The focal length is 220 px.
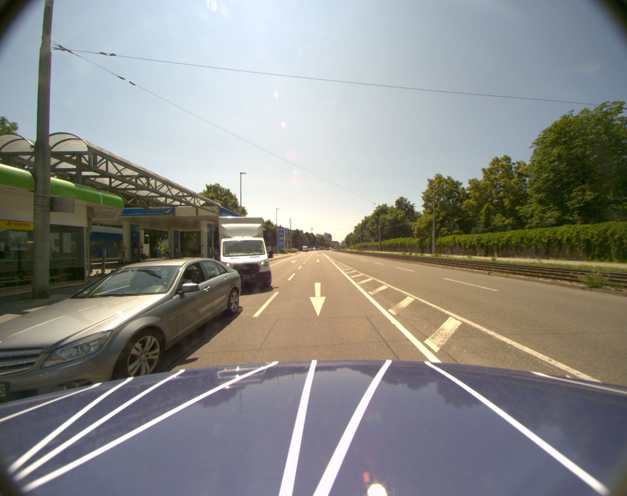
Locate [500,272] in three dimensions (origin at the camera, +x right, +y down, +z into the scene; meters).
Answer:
(12.03, 1.41, 14.23)

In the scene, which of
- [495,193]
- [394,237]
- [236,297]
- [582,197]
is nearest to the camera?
[236,297]

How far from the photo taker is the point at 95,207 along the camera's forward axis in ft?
28.7

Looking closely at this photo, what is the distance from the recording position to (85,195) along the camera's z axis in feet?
27.0

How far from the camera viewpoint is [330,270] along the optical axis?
621 inches

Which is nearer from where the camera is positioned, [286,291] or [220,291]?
[220,291]

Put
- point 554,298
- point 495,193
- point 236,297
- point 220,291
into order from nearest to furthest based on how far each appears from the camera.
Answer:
point 220,291
point 236,297
point 554,298
point 495,193

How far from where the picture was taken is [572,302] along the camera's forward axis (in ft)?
21.1

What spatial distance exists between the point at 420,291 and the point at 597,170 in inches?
1181

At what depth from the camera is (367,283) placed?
977 cm

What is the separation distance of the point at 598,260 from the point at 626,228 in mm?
2726

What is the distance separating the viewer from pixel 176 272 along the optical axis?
3939mm

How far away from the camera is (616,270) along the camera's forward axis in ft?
39.9

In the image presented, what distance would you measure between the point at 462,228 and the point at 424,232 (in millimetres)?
7281

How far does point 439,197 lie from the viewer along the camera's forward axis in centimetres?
4138

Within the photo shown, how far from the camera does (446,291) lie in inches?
313

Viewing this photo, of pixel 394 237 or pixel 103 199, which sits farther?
pixel 394 237

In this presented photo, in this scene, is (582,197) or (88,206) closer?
(88,206)

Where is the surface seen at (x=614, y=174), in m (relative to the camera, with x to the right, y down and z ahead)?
(25.59, -6.48, 18.81)

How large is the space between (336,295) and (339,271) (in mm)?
7657

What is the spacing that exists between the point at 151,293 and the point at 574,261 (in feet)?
90.9

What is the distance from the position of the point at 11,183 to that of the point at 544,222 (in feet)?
114

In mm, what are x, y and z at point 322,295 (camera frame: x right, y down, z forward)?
(281, 1585, 7824)
